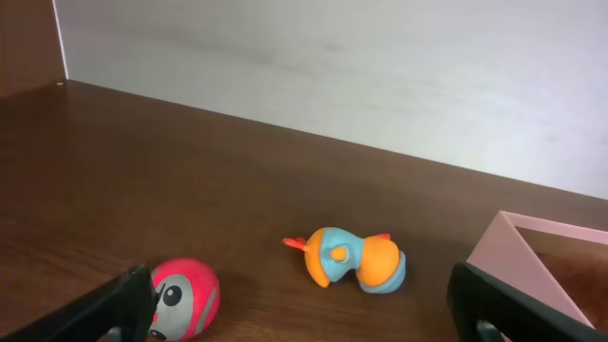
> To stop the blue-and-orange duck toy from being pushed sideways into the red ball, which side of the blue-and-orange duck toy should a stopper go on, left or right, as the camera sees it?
left
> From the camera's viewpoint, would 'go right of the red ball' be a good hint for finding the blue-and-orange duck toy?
yes
